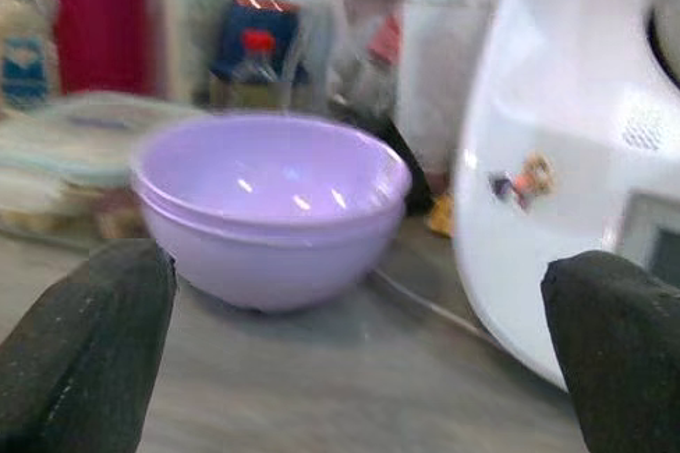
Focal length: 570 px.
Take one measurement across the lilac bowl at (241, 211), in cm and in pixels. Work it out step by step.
True span ≈ 12.7 cm
Edges: (142, 211), (403, 211)
Span in the image = 403 − 142 = 261 px
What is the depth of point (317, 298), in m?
0.284
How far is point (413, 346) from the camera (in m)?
0.292
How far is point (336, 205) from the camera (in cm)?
32.6
